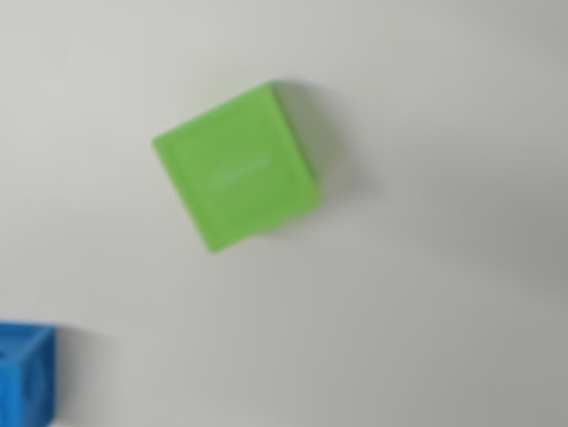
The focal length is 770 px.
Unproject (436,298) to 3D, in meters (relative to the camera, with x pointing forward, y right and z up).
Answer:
(0.385, 0.077, -0.043)

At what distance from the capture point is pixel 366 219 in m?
0.38

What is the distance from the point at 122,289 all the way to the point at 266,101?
0.13m

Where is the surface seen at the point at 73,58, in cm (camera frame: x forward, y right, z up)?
(37.0, -9.9, 7.2)

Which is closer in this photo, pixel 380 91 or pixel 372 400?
pixel 380 91

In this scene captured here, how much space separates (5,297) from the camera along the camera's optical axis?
1.282ft

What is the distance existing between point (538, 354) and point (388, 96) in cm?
15.2

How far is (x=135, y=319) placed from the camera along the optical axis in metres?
0.39

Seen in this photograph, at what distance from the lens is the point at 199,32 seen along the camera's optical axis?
367 millimetres

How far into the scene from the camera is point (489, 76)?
36.7 centimetres

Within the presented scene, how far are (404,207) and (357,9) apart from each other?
0.10 metres

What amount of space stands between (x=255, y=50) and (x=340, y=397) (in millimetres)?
179

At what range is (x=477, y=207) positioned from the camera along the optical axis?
0.38 metres

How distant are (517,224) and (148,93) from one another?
19.0 centimetres

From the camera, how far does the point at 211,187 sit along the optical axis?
0.33 metres

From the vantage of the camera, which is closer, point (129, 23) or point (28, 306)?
point (129, 23)

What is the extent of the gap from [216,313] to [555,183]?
0.588 ft

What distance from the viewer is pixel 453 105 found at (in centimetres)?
36.9

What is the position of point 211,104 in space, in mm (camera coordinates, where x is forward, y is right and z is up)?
(372, -34, 52)

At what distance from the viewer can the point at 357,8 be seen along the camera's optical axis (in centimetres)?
36.3
